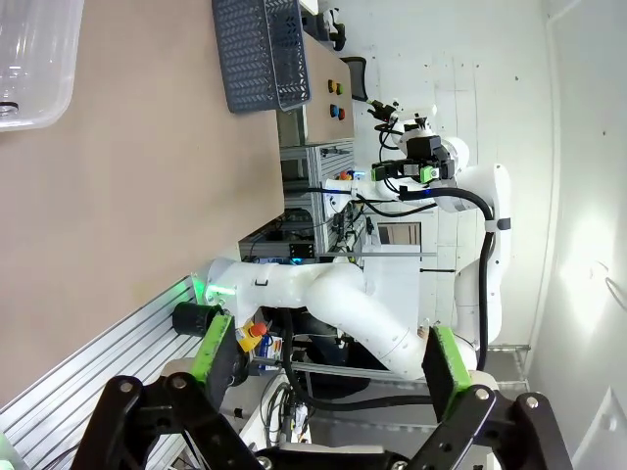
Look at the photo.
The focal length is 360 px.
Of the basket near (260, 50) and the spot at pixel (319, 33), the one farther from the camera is the spot at pixel (319, 33).
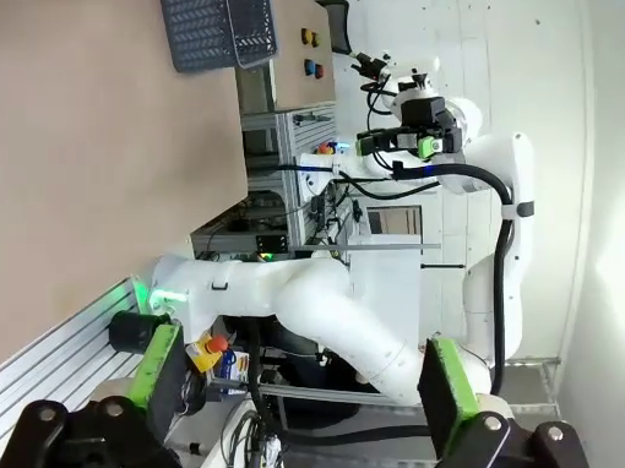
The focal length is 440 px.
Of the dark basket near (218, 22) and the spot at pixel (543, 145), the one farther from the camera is the spot at pixel (543, 145).
